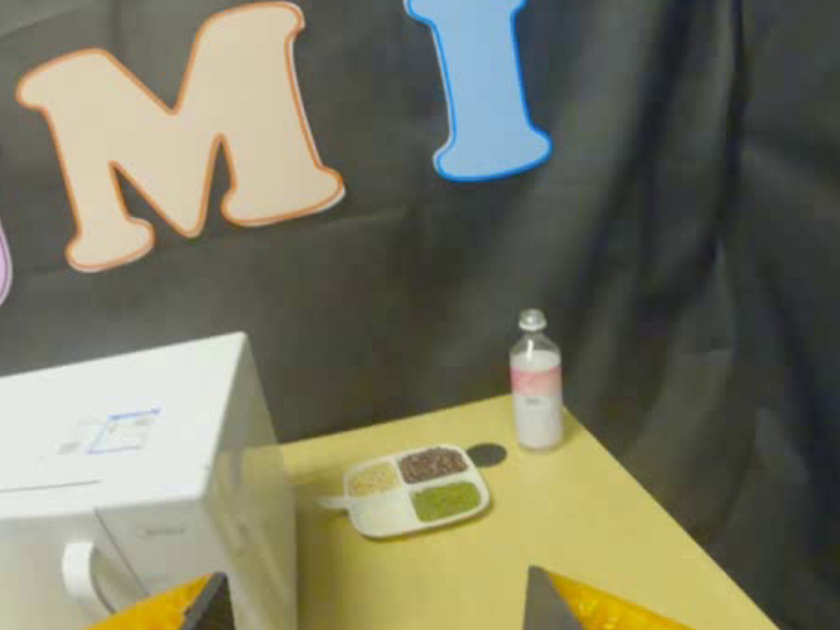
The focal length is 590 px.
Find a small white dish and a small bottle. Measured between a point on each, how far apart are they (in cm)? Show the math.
Small white dish: pixel (411, 489), depth ~ 66.5 cm
Small bottle: pixel (538, 382), depth ~ 66.4 cm
Offset across the image ~ 20.4 cm
Depth offset = 66.5 - 66.4 = 0.1 cm
Distance = sqrt(offset across the image**2 + depth offset**2) = sqrt(20.4**2 + 0.1**2) = 20.4 cm
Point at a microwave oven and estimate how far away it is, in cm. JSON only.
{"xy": [61, 498], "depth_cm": 34.1}
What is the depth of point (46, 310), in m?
0.71
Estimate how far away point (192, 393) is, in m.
0.47
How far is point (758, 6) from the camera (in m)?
0.58
